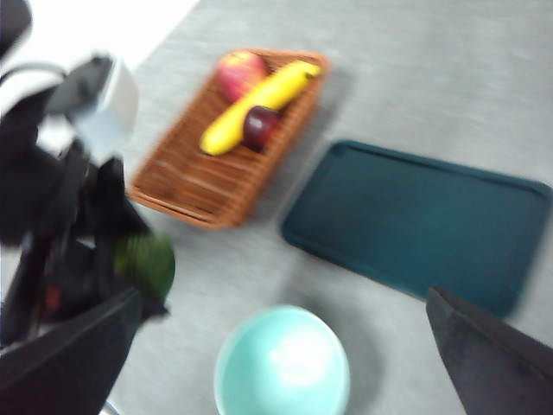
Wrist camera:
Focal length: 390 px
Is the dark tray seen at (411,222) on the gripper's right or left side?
right
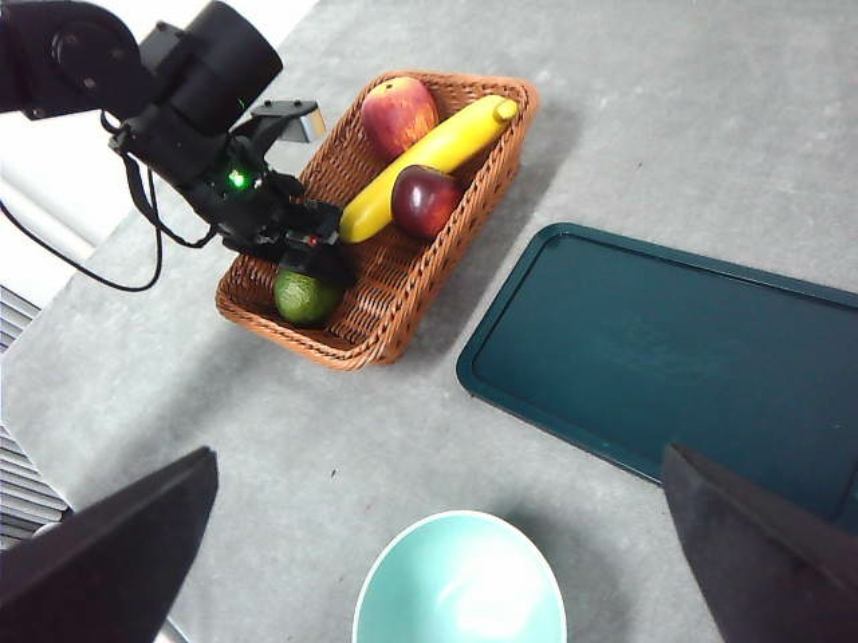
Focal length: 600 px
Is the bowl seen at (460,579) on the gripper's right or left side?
right
